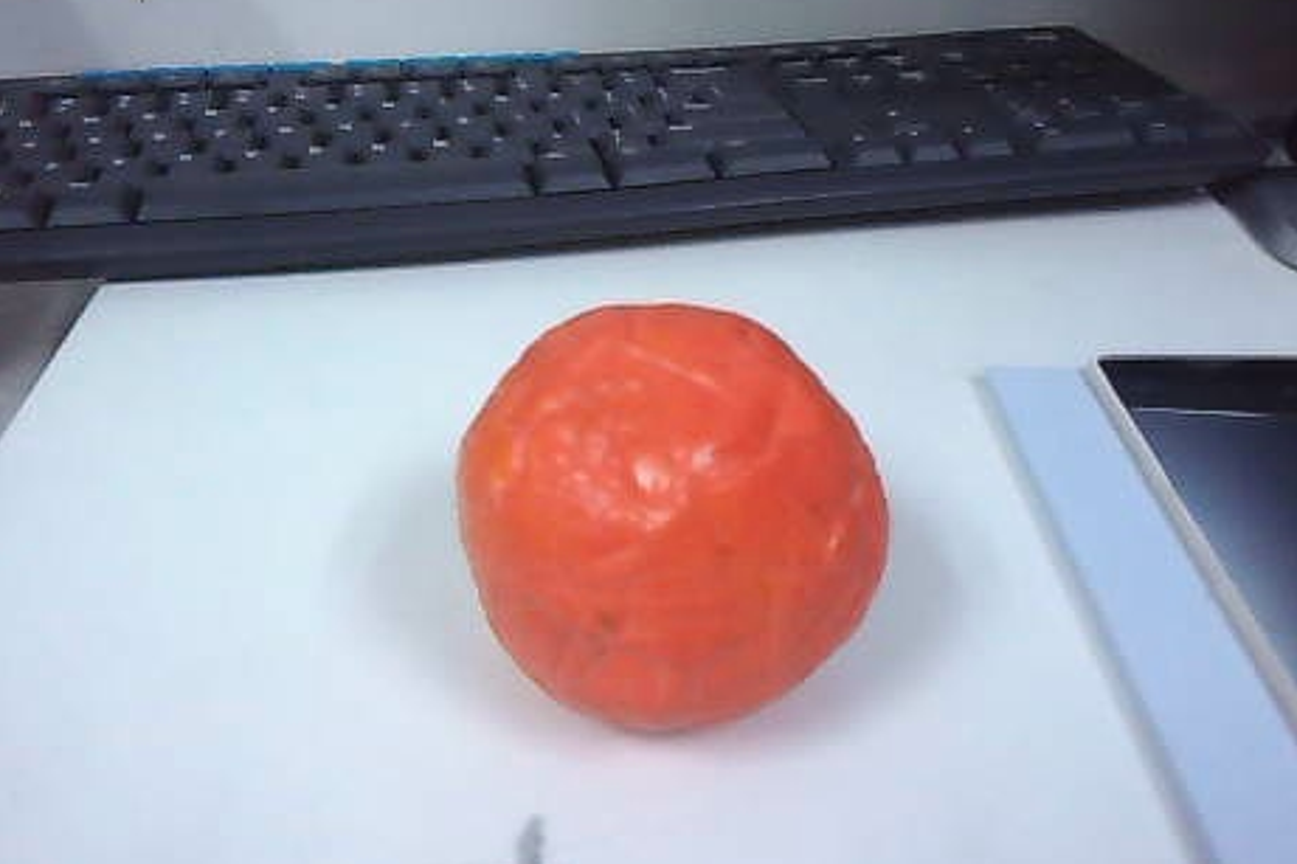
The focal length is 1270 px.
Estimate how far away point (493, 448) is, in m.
0.207
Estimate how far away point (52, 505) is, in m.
0.284
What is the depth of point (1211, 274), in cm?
39.8
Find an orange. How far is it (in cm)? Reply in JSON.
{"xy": [673, 519], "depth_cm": 19.6}
